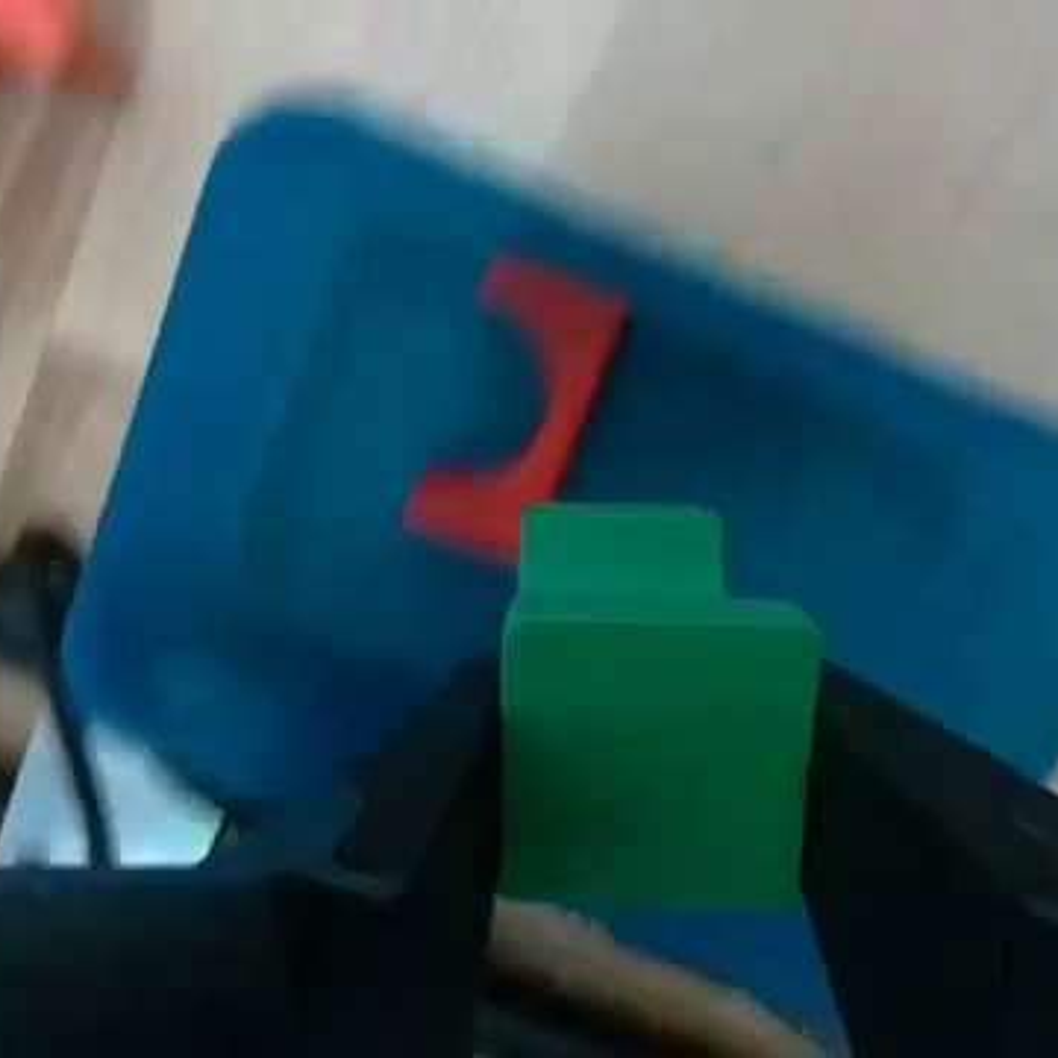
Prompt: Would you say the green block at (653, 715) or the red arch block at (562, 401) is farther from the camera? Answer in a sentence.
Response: Of the green block at (653, 715) and the red arch block at (562, 401), the more distant from the viewpoint is the red arch block.

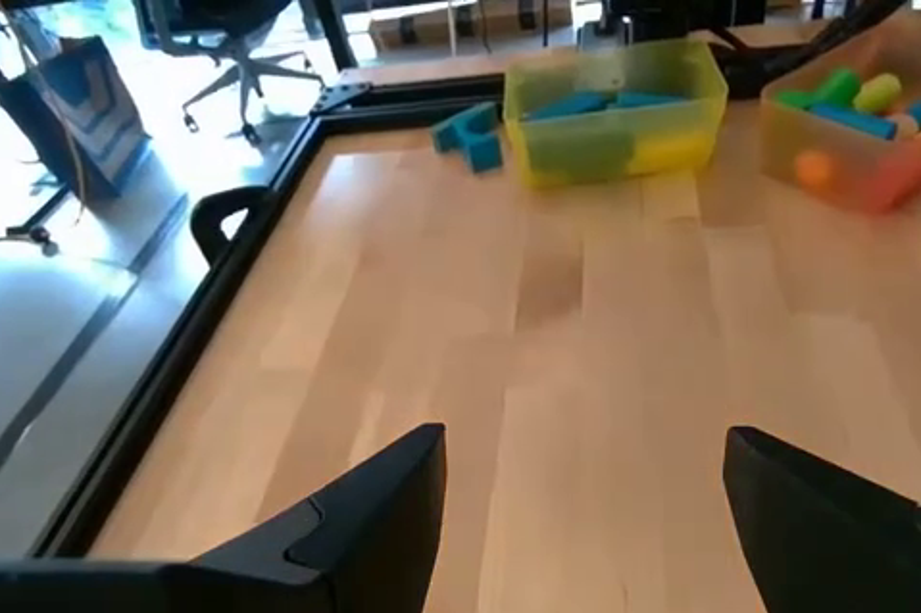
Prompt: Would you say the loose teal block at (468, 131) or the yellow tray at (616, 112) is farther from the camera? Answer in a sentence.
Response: Of the loose teal block at (468, 131) and the yellow tray at (616, 112), the more distant from the viewpoint is the loose teal block.

